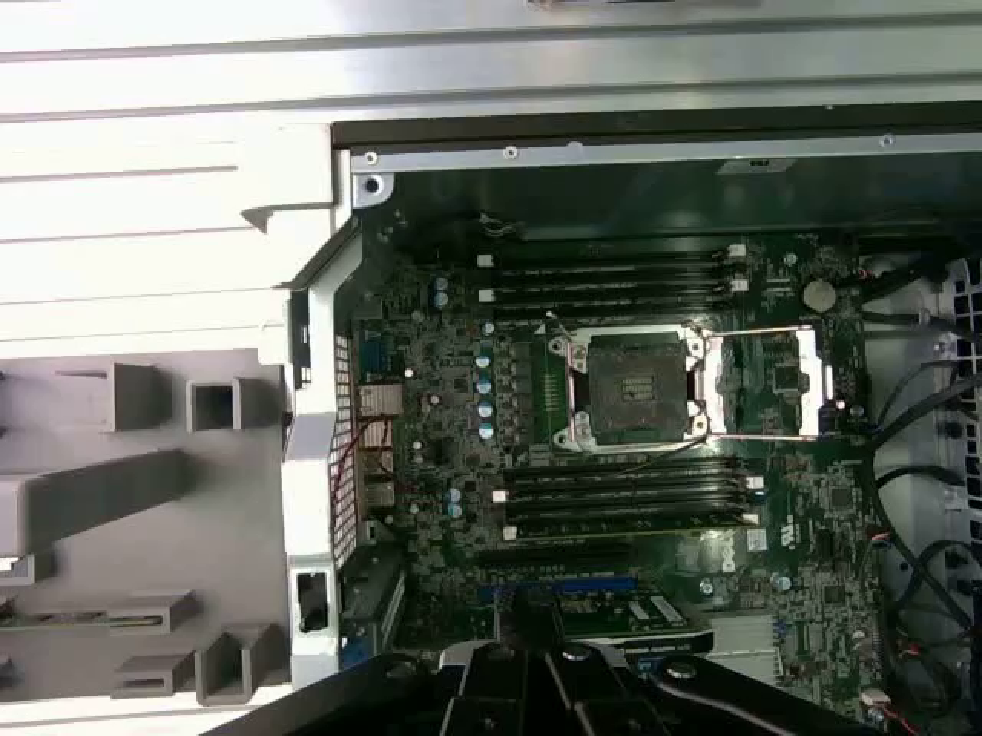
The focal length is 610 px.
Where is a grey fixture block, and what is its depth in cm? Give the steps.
Pixel: (155, 675)
Edge pixels: (150, 657), (153, 695)
Size in pixels = √((153 − 150)² + (695 − 657)²) = 38 px
Physical size ≈ 2.1 cm
Depth = focal length × physical size ÷ size in pixels = 610 × 2.1 ÷ 38 = 33.7 cm
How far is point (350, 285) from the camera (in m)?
0.239
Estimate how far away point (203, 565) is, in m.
0.370
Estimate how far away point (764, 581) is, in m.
0.363
